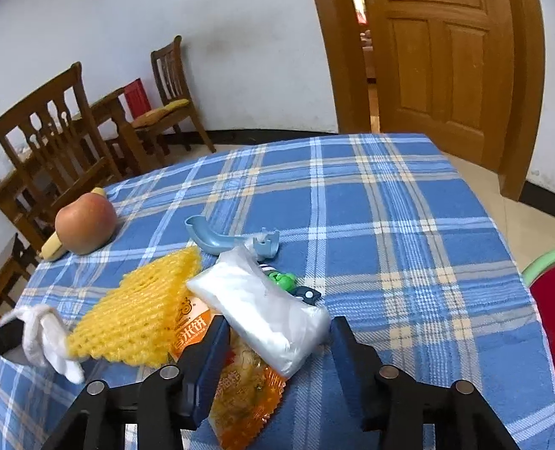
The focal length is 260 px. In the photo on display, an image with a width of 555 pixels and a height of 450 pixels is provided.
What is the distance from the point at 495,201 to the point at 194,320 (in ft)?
4.273

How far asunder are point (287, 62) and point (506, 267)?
1.373 m

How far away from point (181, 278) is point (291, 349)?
74 mm

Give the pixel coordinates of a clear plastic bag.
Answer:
(263, 304)

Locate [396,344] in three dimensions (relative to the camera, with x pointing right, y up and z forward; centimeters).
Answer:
(6.2, -6.0, 11.4)

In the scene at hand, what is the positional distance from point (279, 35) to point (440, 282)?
54.41 inches

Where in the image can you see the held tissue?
[43, 338]

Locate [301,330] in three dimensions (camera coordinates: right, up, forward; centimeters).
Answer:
(1.0, -4.5, 10.5)

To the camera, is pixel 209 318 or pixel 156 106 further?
pixel 156 106

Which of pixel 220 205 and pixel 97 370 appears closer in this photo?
pixel 97 370

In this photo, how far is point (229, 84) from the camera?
146.7 cm

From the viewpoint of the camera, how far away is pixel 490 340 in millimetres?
97

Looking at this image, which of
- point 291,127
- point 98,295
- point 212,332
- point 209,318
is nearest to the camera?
point 212,332

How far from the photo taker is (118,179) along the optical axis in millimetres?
983

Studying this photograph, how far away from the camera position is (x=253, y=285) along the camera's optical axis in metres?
0.120

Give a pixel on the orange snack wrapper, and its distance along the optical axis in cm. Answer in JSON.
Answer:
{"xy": [246, 405], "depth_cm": 9.8}

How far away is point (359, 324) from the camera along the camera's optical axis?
129 mm

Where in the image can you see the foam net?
(140, 317)

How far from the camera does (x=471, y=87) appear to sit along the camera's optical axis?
885 mm

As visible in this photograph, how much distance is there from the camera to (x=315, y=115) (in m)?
1.321

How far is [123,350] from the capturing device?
0.105 metres
